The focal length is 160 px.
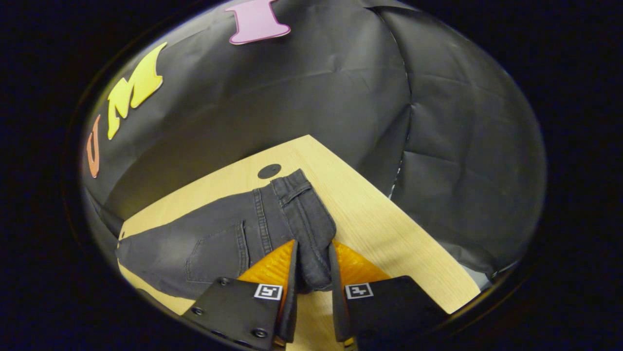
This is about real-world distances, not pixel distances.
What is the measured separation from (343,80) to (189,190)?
589 mm

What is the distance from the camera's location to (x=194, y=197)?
0.313 m

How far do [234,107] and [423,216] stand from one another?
96.9 cm

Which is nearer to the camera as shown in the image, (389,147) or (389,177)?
(389,147)

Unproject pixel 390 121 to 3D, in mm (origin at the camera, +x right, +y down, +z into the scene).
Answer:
(274, -233, 466)

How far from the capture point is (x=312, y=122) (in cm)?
43.8

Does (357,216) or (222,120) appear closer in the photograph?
(357,216)

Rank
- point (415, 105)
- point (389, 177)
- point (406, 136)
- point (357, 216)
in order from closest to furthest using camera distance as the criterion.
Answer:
1. point (357, 216)
2. point (415, 105)
3. point (406, 136)
4. point (389, 177)

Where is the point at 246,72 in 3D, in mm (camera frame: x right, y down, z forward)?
(-170, -311, 282)

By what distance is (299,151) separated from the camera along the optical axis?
361 mm

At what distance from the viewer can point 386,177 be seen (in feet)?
2.192

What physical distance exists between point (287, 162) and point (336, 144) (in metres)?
0.227

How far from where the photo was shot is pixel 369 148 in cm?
51.5

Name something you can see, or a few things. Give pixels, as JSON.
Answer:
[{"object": "jeans", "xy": [218, 234]}]

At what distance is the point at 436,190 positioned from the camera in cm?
54.9

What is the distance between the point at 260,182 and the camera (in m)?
0.289

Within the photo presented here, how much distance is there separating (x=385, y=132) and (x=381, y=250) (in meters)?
0.494

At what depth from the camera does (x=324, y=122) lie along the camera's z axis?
444 mm
